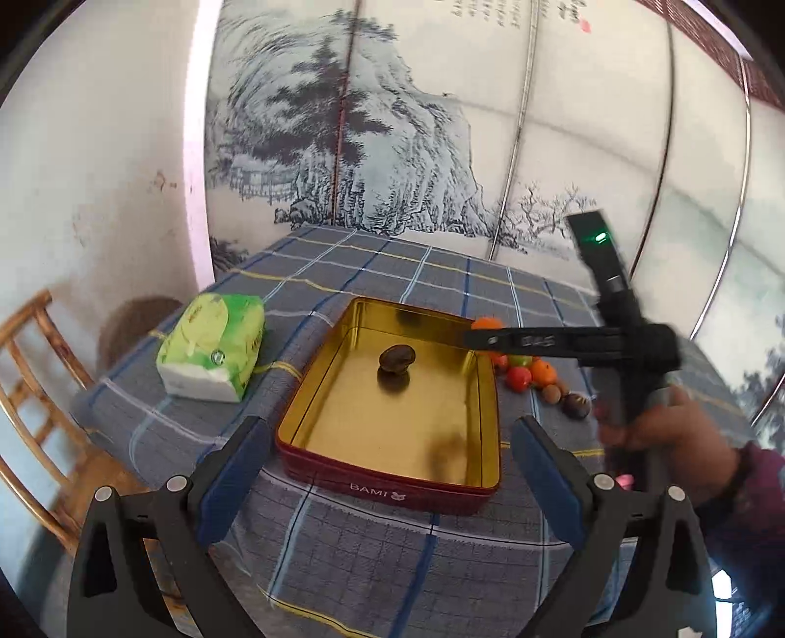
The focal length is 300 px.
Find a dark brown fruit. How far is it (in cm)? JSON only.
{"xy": [396, 357], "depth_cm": 33.8}
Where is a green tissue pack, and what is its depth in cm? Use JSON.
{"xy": [205, 359], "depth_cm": 26.1}
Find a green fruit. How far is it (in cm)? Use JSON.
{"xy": [524, 364], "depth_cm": 36.5}
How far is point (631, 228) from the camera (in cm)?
68.9
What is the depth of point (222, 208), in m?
0.870
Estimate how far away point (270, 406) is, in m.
0.263
